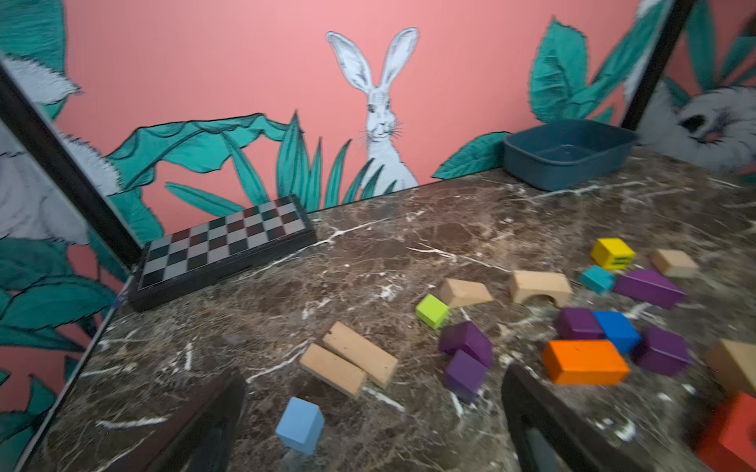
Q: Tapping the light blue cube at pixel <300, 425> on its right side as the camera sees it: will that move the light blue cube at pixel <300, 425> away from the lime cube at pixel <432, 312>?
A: yes
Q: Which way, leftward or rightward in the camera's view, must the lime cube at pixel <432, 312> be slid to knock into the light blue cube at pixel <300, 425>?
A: leftward
